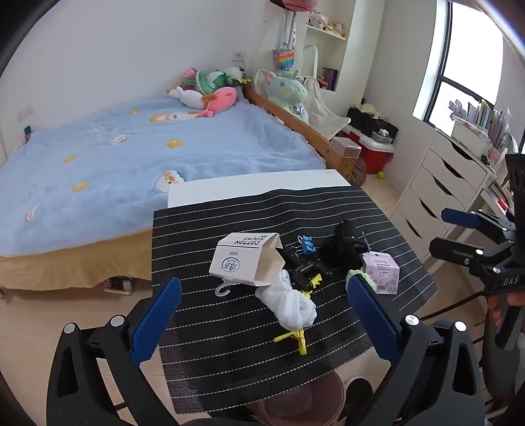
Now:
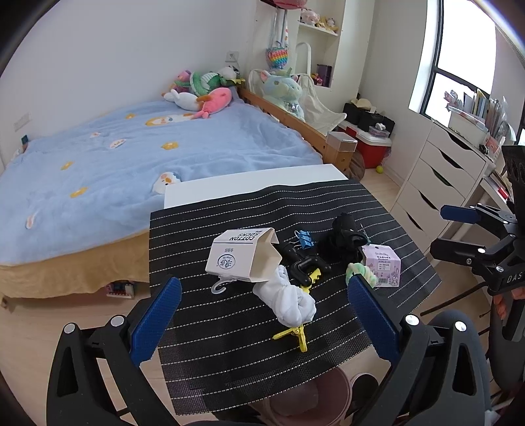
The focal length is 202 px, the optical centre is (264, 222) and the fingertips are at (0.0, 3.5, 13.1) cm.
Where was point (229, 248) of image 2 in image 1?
[233, 251]
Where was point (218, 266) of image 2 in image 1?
[222, 269]
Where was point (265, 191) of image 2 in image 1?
[269, 195]
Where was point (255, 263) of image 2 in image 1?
[259, 268]
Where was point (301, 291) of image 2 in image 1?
[303, 296]
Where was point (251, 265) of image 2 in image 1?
[256, 269]
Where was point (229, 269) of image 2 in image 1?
[233, 272]
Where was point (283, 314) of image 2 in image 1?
[285, 318]
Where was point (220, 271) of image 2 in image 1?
[224, 274]
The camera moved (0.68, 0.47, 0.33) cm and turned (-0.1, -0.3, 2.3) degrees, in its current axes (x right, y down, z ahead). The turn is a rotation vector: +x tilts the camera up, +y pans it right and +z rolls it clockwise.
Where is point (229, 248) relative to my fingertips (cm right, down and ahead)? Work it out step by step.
In image 1: (233, 251)
Lens distortion: small
Without the rotation = (233, 251) rotated by (0.1, 0.3, -2.3) degrees = (235, 252)
Shift in x = 235 - 229 = 6 px, too small to triangulate
Estimated depth ~ 20.8 cm
Right of the camera = (x - centre x) * depth / focal length = (229 - 264) * 20.8 / 202 = -3.6 cm
Down from the camera = (y - centre y) * depth / focal length = (248 - 222) * 20.8 / 202 = 2.7 cm
From the fingertips = (right, down, depth) - fingertips = (-3.6, 2.7, 20.8) - (0.0, 3.5, 13.1) = (-3.6, -0.8, 7.7) cm
Is that point where the fingertips would close? no
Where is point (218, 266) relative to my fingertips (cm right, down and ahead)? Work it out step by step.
In image 1: (222, 269)
Lens distortion: small
Without the rotation = (222, 269) rotated by (0.1, 0.3, -2.3) degrees = (225, 270)
Shift in x = 225 - 218 = 7 px, too small to triangulate
Estimated depth ~ 20.4 cm
Right of the camera ~ -4.8 cm
Down from the camera ~ 4.6 cm
From the fingertips = (right, down, depth) - fingertips = (-4.8, 4.6, 20.4) - (0.0, 3.5, 13.1) = (-4.8, 1.1, 7.3) cm
Is that point where the fingertips would close? no
